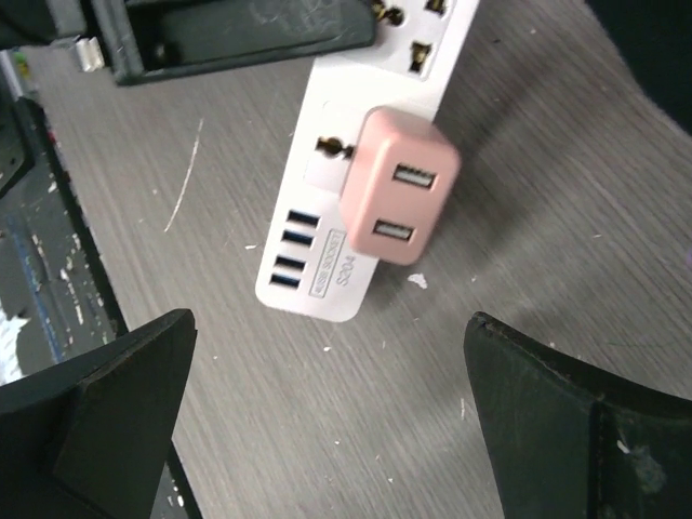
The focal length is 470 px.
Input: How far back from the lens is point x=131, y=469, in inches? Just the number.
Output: 4.1
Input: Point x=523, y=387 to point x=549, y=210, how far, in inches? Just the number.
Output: 5.2
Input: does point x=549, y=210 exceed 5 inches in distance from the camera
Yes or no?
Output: yes
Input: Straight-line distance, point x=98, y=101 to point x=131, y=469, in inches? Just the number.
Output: 13.3
